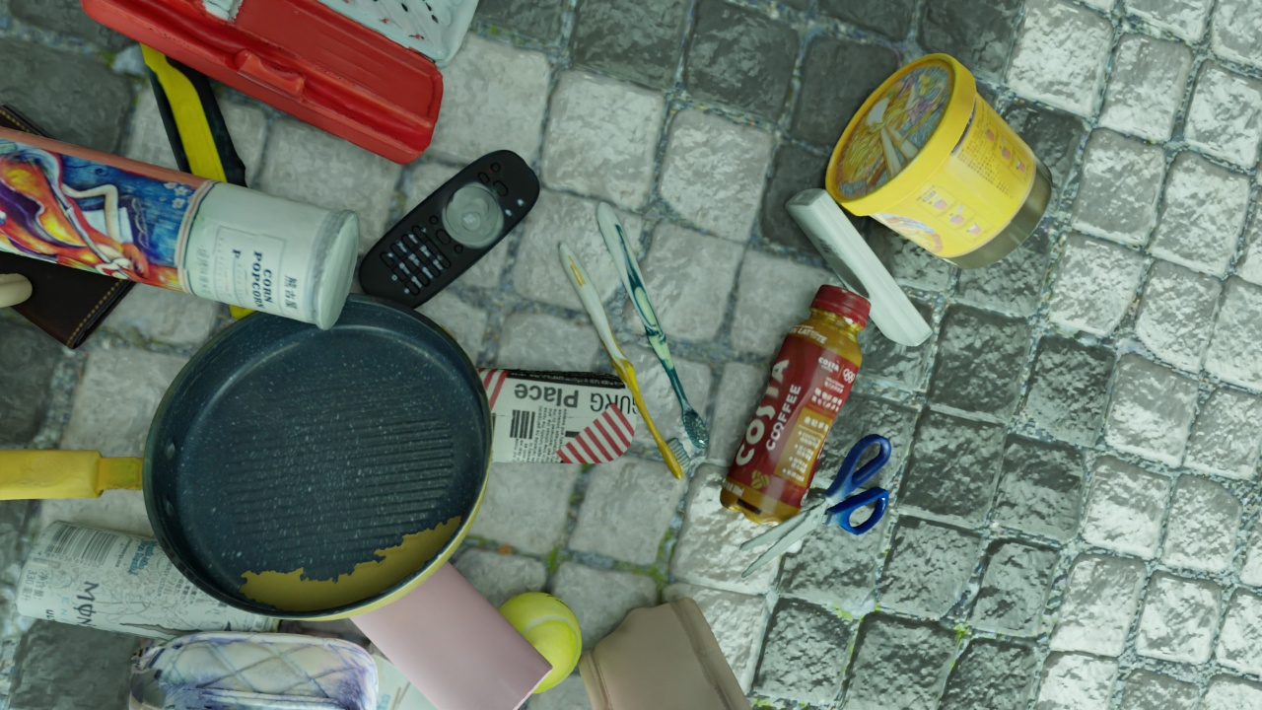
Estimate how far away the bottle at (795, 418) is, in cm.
64.7
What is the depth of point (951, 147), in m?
0.574
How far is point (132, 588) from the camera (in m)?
0.531
